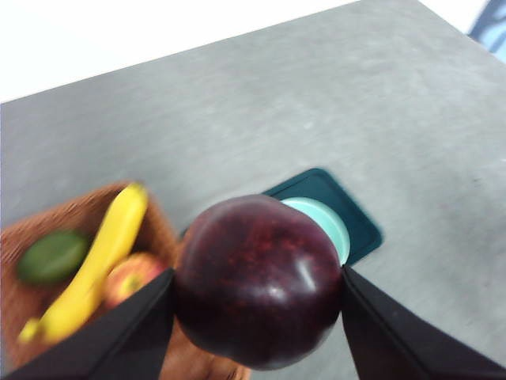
How wide must the gripper open to fit around the green fruit? Answer in inches. Return JSON.
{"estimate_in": 2.1}

How wide is the plum where the fingers would close on it? Answer in inches. Return JSON.
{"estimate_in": 2.0}

How far apart are the dark tray @ (356,226) and the wicker basket @ (59,218) in real space, point to point? Answer in inches. Return JSON.
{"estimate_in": 15.9}

Quick one: the green bowl or the green fruit, which is farther out from the camera? Return JSON.
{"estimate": "green bowl"}

Which is closer to the camera if you compare the plum and the dark tray? Return JSON.
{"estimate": "plum"}

